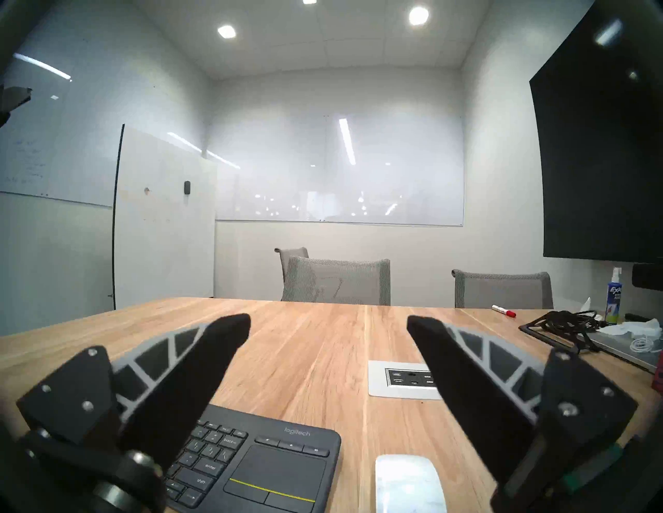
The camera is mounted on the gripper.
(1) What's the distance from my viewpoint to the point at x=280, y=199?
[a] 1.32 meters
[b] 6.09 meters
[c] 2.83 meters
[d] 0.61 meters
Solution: c
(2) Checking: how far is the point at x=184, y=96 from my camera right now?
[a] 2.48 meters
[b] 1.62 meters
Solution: a
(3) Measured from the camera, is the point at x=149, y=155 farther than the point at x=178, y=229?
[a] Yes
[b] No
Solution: b
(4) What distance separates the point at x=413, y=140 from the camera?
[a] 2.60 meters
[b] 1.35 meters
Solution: a
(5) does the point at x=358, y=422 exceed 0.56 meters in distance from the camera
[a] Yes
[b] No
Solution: b
